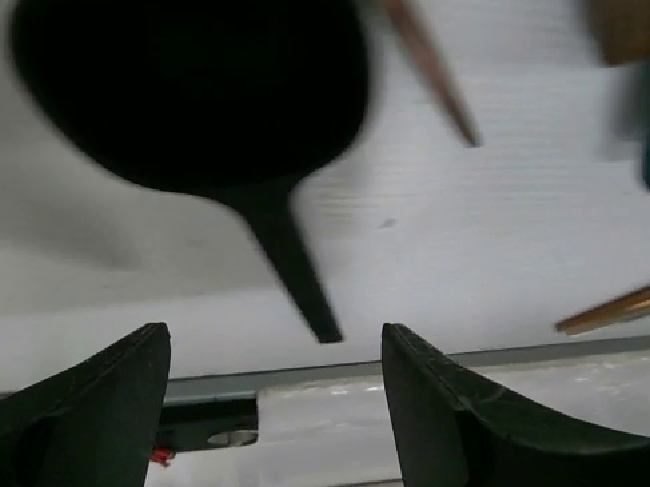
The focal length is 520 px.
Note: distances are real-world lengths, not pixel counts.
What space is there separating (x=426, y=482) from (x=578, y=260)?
0.413 ft

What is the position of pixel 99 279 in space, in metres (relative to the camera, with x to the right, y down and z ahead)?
(-0.069, 0.011, 0.154)

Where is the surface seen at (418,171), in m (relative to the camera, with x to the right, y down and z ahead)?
(0.024, -0.018, 0.136)

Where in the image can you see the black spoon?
(188, 70)

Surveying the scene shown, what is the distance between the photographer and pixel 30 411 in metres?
0.080

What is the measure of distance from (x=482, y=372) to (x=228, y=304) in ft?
0.536

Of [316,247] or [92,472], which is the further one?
[316,247]

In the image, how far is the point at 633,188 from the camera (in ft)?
0.523

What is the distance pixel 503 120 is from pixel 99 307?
0.439ft

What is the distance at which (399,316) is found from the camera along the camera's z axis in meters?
0.213

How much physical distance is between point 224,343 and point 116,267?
71 millimetres

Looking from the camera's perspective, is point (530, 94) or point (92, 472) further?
point (530, 94)

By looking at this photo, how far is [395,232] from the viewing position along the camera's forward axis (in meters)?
0.159

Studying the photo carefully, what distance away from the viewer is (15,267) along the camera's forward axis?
14.2cm

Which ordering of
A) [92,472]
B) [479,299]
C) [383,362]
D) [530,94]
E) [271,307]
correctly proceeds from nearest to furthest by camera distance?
[92,472], [530,94], [383,362], [271,307], [479,299]

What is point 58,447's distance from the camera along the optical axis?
0.254 ft

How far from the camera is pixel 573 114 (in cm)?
12.8

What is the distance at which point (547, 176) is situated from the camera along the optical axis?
148 mm
